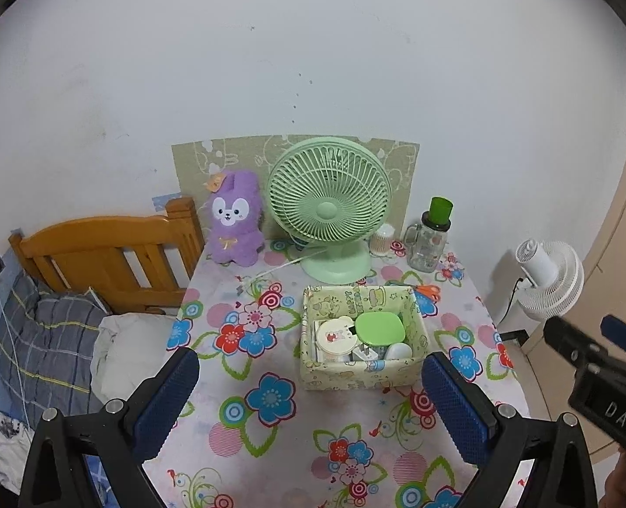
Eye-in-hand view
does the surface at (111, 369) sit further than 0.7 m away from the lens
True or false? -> False.
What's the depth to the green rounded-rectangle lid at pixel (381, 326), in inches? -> About 17.8 in from the camera.
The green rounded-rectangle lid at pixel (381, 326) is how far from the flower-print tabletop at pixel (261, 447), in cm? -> My estimate is 28.7 cm.
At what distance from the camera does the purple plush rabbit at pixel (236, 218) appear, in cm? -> Somewhere near 58.3 cm.
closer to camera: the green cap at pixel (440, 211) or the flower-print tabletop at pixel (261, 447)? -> Going with the flower-print tabletop.
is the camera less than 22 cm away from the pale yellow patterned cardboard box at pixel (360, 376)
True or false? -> False.
